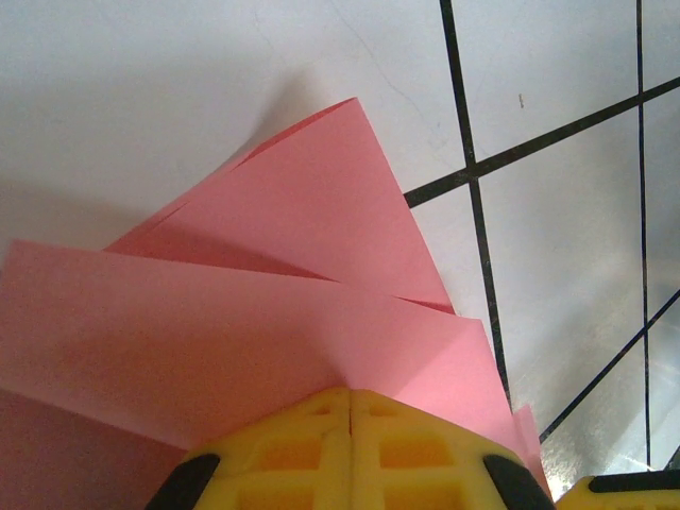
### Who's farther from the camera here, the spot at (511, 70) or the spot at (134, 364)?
The spot at (511, 70).

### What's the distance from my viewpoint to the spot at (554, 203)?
13.2 centimetres.

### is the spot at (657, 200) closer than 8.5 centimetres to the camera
No.

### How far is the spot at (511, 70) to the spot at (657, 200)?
11.3 centimetres.

